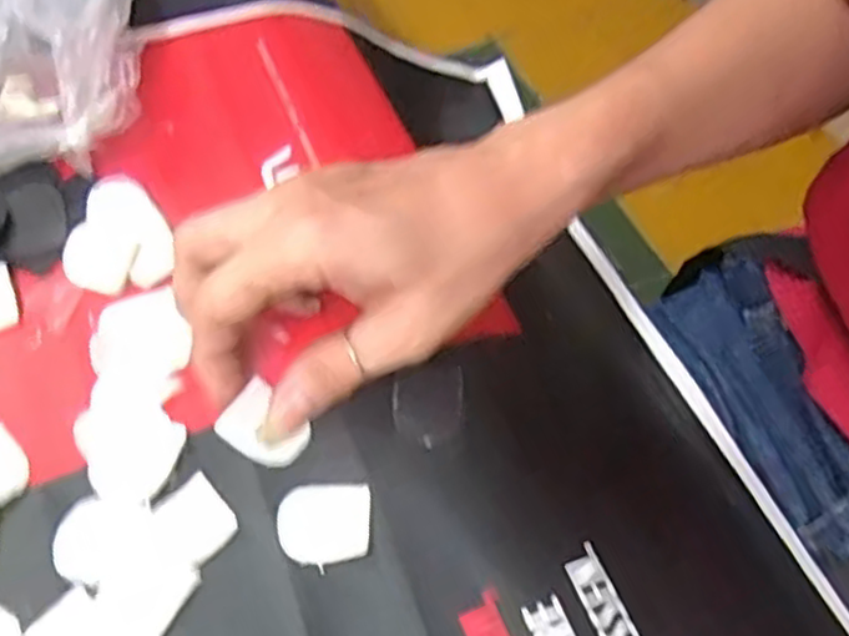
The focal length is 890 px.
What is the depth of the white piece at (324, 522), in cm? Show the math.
Opposite edges: (276, 526), (371, 526)
Real span ~ 3.1 cm
Span in the image = 371 - 276 = 95 px
Depth = focal length * real span / span in the image = 890 * 3.1 / 95 = 29.0 cm
